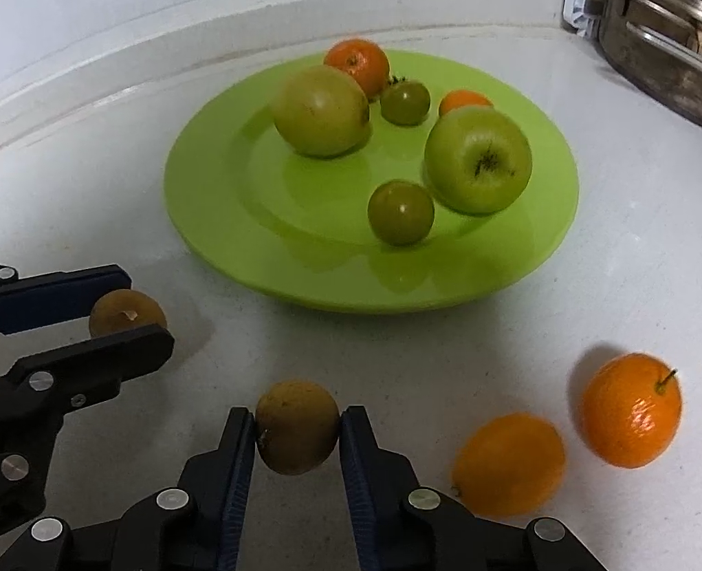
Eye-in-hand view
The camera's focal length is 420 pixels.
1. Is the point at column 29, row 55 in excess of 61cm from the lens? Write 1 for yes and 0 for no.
0
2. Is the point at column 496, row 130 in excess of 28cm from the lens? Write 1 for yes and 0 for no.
0
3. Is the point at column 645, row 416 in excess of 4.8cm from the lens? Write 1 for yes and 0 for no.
1
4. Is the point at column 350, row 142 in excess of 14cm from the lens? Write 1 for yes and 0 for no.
1
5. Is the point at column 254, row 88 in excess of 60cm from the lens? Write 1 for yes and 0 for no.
0
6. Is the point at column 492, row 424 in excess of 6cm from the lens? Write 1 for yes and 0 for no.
1
